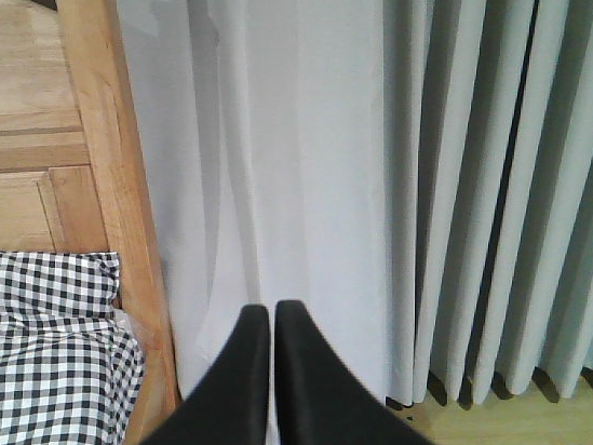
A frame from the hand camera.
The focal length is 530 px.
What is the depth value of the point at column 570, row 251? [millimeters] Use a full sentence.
The distance from the camera to the point at column 570, row 251 is 1205 mm.
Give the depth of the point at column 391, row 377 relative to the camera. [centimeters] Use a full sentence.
The depth of the point at column 391, row 377 is 121.5 cm.
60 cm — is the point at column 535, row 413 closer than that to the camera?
no
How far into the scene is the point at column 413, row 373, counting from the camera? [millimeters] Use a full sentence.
The z-distance from the camera to the point at column 413, row 373 is 1204 mm.
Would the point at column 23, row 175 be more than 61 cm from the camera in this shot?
yes
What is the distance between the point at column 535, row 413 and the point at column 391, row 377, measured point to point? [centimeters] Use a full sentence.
The real-world distance between the point at column 535, row 413 and the point at column 391, row 377 is approximately 37.8 cm.
